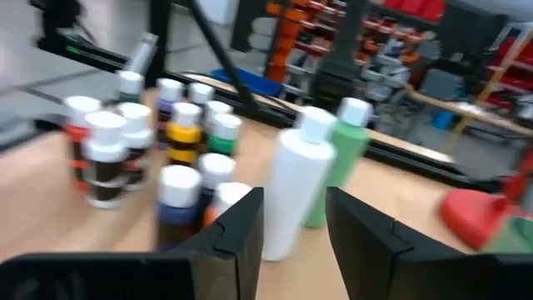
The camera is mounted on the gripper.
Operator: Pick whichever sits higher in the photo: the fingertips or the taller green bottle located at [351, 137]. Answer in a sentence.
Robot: The taller green bottle located at [351, 137] is higher in the photo.
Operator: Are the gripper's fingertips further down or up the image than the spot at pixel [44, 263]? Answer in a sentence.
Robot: In the image, the gripper's fingertips appear further up.
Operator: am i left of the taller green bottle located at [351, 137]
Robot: yes
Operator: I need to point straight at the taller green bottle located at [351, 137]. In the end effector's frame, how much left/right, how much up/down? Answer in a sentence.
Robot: The sideways and vertical offset from the gripper's axis to the taller green bottle located at [351, 137] is 7.5 cm to the right and 2.8 cm down.
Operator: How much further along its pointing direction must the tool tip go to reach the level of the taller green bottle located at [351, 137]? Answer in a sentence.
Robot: For the fingertips to be even with the taller green bottle located at [351, 137], the arm must advance 16.8 cm.
